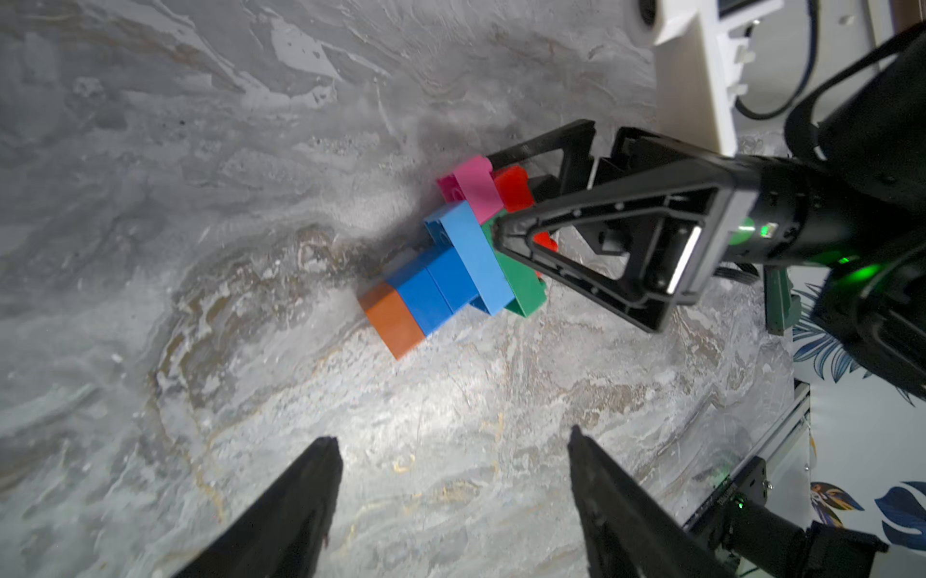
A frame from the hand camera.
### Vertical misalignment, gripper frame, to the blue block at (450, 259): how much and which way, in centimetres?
Up by 1.2 cm

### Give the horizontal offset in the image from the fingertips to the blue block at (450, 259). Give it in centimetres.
Left by 0.3 cm

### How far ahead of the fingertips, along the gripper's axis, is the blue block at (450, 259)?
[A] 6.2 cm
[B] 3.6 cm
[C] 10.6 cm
[C] 10.6 cm

